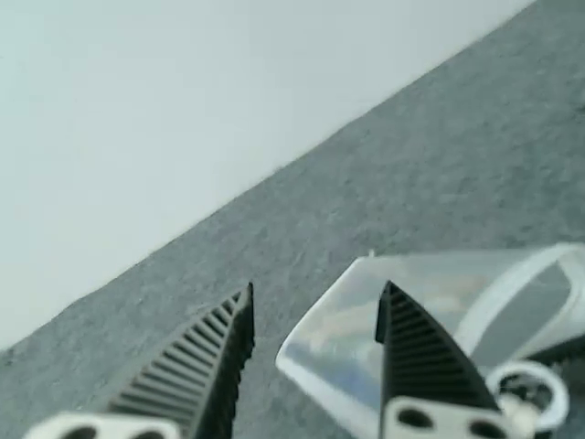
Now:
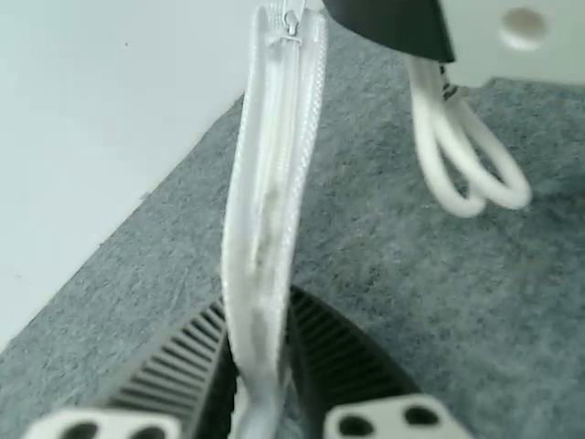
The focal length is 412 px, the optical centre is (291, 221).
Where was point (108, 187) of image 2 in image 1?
[252, 158]
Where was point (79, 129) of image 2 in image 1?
[249, 108]
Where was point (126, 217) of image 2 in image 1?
[259, 186]
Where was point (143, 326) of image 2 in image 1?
[263, 274]
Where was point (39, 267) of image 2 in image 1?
[186, 205]
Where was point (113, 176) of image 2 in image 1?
[259, 152]
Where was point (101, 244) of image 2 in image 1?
[235, 202]
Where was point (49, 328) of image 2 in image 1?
[184, 254]
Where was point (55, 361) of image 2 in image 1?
[186, 280]
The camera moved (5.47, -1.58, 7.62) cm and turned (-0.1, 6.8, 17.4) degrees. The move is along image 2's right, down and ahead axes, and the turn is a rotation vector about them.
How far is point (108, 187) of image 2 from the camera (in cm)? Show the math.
In image 1: (252, 158)
Lens distortion: small
Corrected for the turn = (252, 158) rotated by (0.1, -6.8, -17.4) degrees = (185, 178)
Shift in x = 185 − 108 = 77 px
Pixels from centre = 185 − 291 = -106 px
Depth = (focal length × move right − pixels from centre × move ahead) / shift = (412 × 5.47 − (-106) × 7.62) / 77 = (2253.64 − (-807.72)) / 77 = 3061.36 / 77 = 39.8 cm
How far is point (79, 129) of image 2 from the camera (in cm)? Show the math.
In image 1: (249, 108)
Lens distortion: small
Corrected for the turn = (249, 108) rotated by (0.1, -6.8, -17.4) degrees = (166, 130)
Shift in x = 166 − 79 = 87 px
Pixels from centre = 166 − 291 = -125 px
Depth = (focal length × move right − pixels from centre × move ahead) / shift = (412 × 5.47 − (-125) × 7.62) / 87 = (2253.64 − (-952.5)) / 87 = 3206.14 / 87 = 36.9 cm
